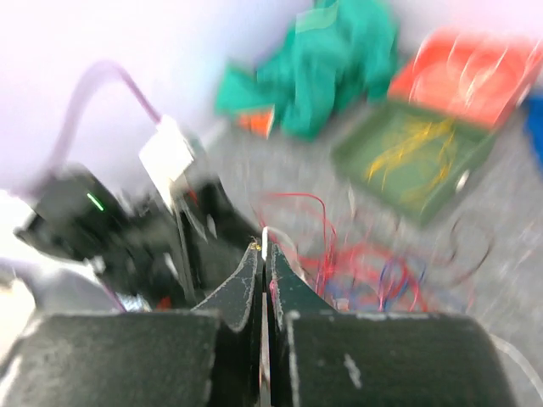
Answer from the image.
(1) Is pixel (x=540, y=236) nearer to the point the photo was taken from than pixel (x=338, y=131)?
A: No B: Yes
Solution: B
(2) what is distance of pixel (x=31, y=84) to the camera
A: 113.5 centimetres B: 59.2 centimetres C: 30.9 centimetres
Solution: B
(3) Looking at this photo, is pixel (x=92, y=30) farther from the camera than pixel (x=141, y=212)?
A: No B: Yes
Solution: B
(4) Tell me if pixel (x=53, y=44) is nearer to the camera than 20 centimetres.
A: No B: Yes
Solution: A
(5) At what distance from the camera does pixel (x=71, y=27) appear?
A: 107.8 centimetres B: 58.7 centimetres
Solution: B
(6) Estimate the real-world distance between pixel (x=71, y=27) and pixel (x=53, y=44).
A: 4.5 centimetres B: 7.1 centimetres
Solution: A
